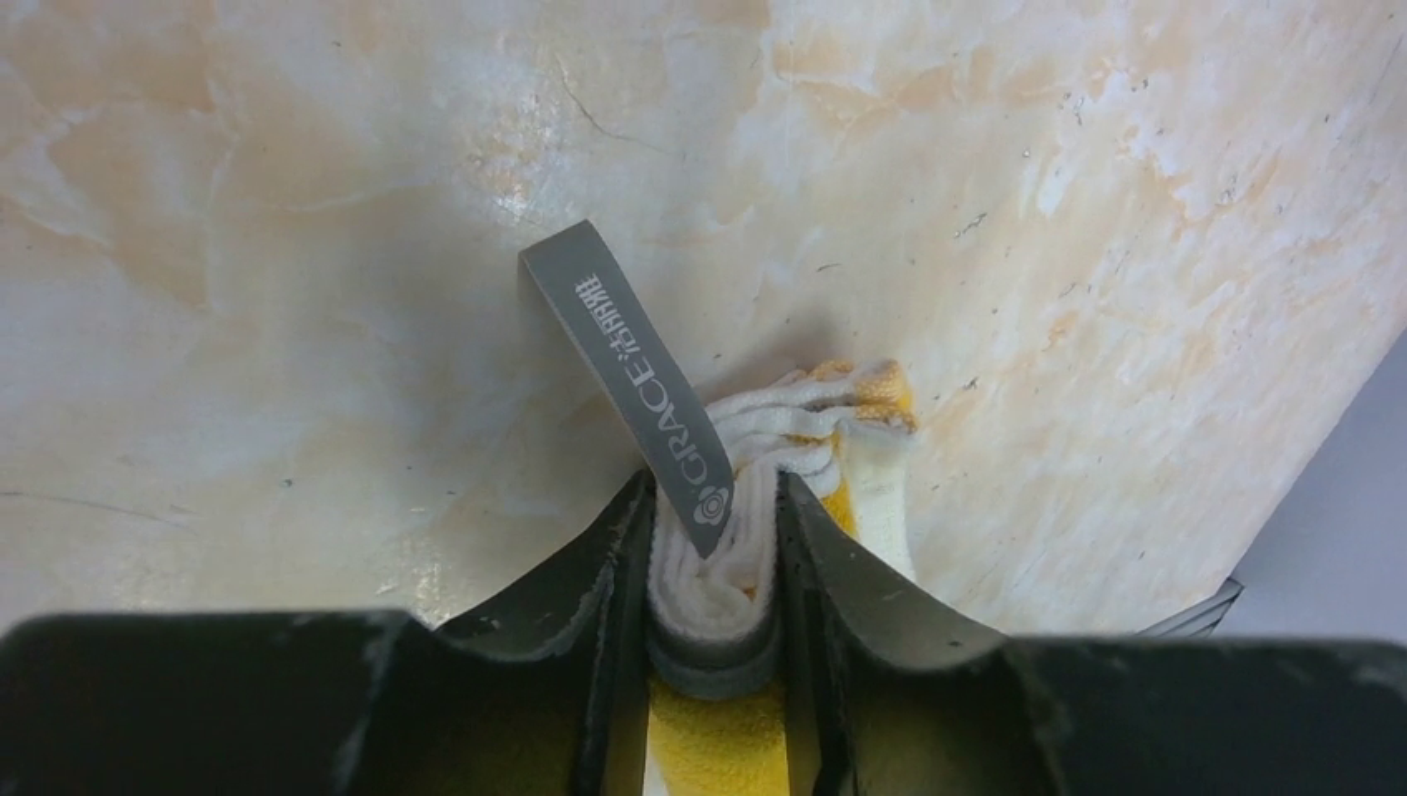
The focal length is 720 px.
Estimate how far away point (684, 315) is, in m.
0.137
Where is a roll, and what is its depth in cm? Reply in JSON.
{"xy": [732, 572], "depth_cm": 12.1}
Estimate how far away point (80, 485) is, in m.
0.093
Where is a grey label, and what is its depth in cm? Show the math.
Pixel: (631, 367)
Edge pixels: (553, 236), (725, 523)
Apparent size = sqrt((725 - 553)^2 + (523 - 236)^2) = 335 px
Actual size ≈ 5.7 cm
Depth = focal length * actual size / apparent size = 720 * 5.7 / 335 = 12.3 cm
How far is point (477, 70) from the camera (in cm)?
9.6
